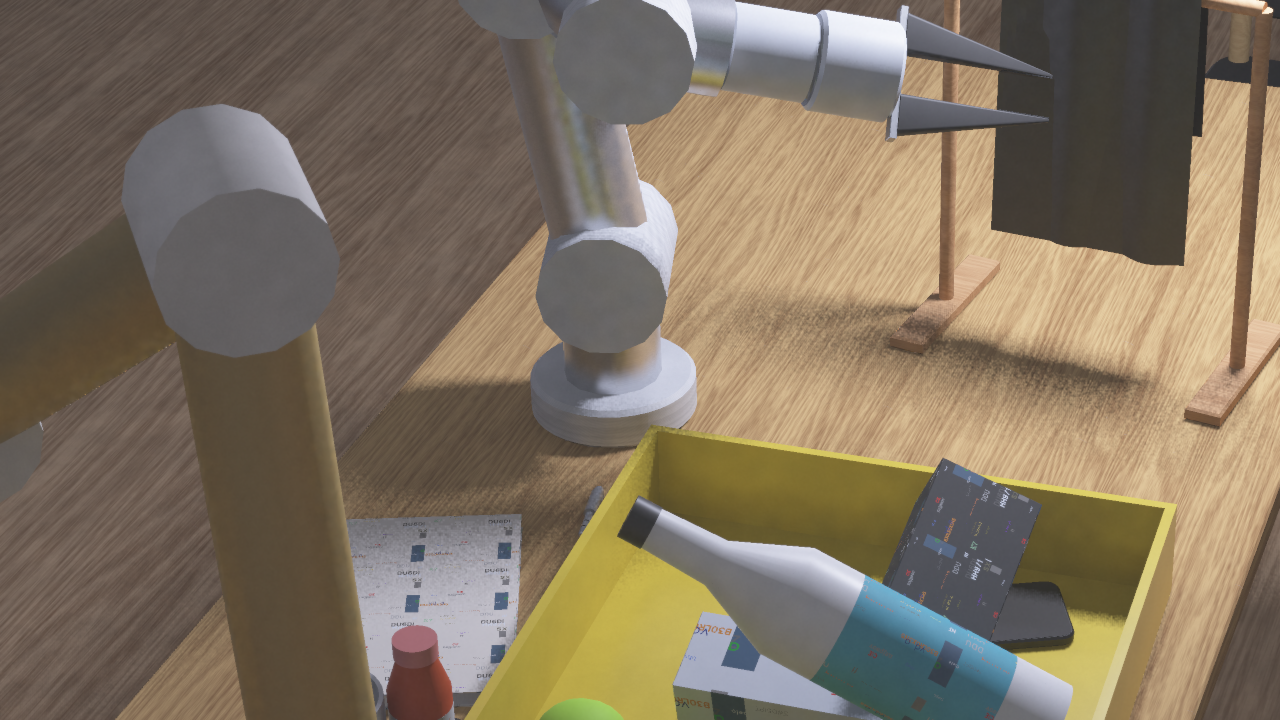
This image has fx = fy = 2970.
Operator: Nearer to camera: the bottle at pixel [850, 629], or the plug at pixel [592, 507]?
(A) the plug (B) the bottle
Robot: (B)
Operator: Nearer to camera: the box at pixel [962, 547], or the spot at [635, 371]?
(A) the box at pixel [962, 547] (B) the spot at [635, 371]
Robot: (A)
Operator: Nearer to camera: the spot at [672, 102], or the spot at [388, 114]?
(A) the spot at [388, 114] (B) the spot at [672, 102]
Robot: (B)
